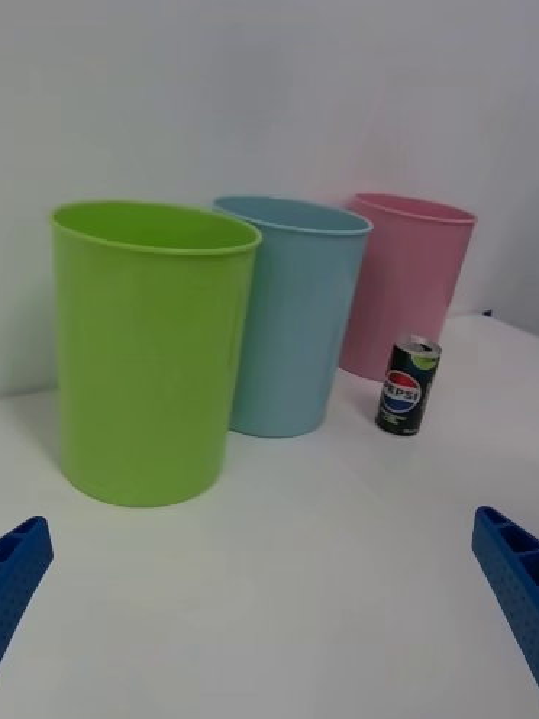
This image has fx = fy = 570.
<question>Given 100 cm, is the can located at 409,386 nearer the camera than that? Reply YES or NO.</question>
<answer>YES.</answer>
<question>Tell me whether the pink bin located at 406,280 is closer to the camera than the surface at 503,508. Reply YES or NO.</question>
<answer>NO.</answer>
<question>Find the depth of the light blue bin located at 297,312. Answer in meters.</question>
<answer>0.51 m.</answer>
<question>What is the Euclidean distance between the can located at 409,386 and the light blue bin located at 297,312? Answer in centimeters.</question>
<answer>15 cm.</answer>
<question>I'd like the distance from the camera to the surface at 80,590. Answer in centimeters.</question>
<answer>37 cm.</answer>
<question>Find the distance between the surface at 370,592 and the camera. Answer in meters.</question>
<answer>0.40 m.</answer>
